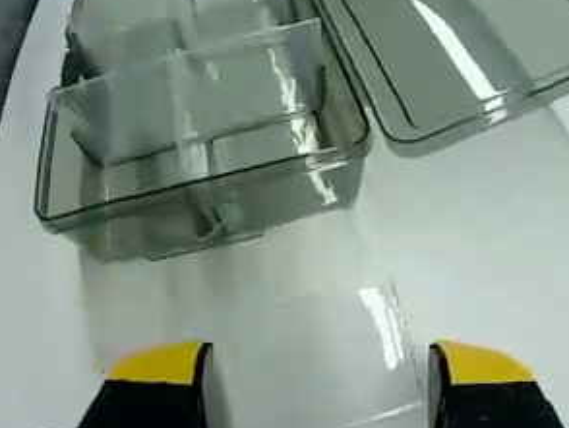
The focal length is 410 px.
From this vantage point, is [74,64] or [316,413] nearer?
[316,413]

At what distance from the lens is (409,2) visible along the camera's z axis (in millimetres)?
157

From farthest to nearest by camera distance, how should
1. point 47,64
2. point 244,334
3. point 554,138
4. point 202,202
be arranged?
point 47,64 > point 554,138 > point 244,334 > point 202,202

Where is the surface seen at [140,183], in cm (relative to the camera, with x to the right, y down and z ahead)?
(-6.6, -1.3, 17.8)

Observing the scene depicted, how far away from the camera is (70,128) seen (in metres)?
0.154

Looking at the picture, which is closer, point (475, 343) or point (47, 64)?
point (475, 343)

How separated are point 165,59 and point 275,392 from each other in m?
0.125

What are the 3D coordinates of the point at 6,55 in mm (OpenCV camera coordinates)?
(-222, -116, 249)

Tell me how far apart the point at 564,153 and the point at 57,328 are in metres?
0.246

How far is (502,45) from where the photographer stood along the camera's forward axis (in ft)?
0.439

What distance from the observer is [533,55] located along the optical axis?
0.127 meters

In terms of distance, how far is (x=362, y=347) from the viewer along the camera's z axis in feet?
0.460

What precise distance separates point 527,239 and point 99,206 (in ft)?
0.531

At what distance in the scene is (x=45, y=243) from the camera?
17.0 centimetres

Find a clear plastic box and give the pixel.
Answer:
(200, 157)

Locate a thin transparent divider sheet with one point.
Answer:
[329, 361]

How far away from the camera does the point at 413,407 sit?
0.422 feet

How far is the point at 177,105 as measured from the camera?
0.524 ft

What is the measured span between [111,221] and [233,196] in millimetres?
41
